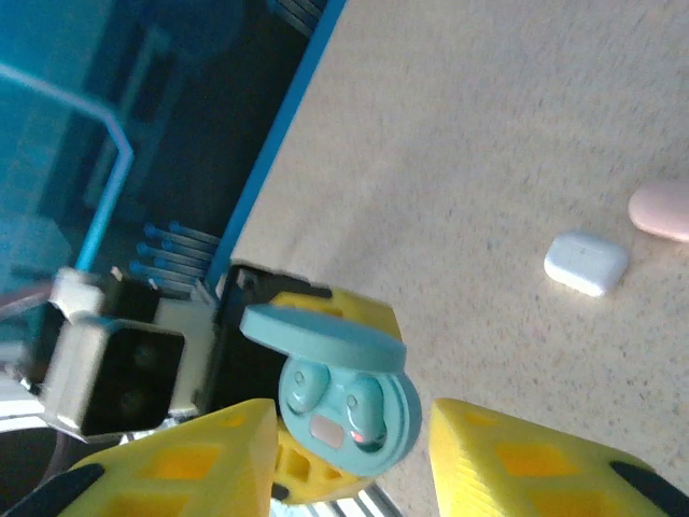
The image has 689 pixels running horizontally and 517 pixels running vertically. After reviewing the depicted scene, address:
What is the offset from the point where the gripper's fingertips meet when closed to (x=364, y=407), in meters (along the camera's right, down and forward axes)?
(0.005, 0.012, 0.042)

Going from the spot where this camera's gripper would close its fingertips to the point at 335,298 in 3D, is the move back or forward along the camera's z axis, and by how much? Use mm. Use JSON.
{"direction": "forward", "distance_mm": 77}

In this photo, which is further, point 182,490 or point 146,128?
point 146,128

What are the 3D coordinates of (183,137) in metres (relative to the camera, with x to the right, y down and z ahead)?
(-0.280, -0.217, 0.724)

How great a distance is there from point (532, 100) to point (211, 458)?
0.467 metres

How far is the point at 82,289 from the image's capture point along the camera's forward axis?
0.564 feet

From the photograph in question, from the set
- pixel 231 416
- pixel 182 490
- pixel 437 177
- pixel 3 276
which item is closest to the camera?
pixel 182 490

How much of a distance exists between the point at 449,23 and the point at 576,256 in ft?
1.189

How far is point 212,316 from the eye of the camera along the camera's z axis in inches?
8.27

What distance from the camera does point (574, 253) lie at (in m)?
0.350

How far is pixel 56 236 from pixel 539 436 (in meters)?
0.781

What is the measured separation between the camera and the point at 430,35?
55.7cm

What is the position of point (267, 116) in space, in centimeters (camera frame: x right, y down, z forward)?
(-14.9, -27.7, 79.7)

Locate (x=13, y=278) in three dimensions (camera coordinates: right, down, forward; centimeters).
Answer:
(-52.4, 2.4, 65.6)

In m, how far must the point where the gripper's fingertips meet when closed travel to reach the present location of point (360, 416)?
0.045

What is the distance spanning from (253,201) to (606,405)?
2.081 ft

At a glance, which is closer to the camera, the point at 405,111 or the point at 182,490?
the point at 182,490

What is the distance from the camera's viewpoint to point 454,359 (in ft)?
1.393

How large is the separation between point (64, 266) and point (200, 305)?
0.627m

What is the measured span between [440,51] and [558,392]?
0.427 metres

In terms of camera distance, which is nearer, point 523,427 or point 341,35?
point 523,427

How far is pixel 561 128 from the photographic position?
40.5cm

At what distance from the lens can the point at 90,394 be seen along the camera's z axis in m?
0.143

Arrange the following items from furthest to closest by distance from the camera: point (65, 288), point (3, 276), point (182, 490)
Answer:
point (3, 276) > point (65, 288) > point (182, 490)

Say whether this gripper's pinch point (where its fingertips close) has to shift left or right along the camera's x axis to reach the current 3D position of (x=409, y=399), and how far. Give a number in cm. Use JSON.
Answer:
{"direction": "right", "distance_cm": 1.9}

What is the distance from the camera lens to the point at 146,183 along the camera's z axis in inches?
28.30

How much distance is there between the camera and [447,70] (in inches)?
20.53
